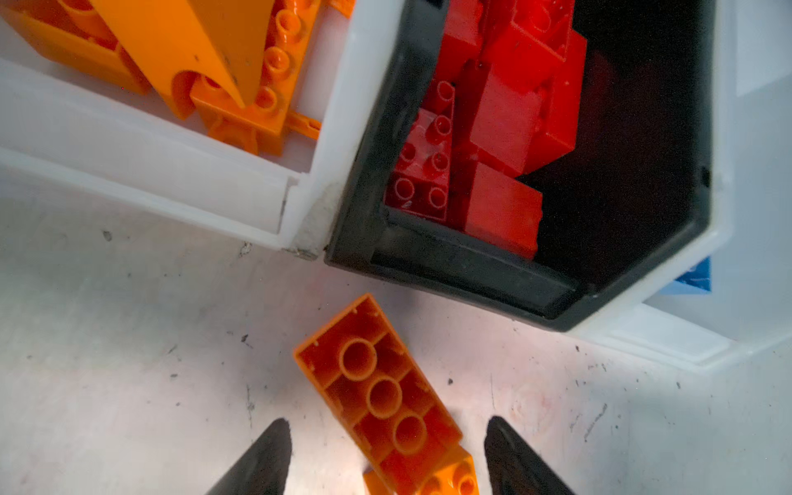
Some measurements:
- How far would my fingertips travel in a straight line to get to the red lego at (x=493, y=205)?
(A) 2.9cm
(B) 16.7cm
(C) 5.2cm
(D) 9.3cm
- (D) 9.3cm
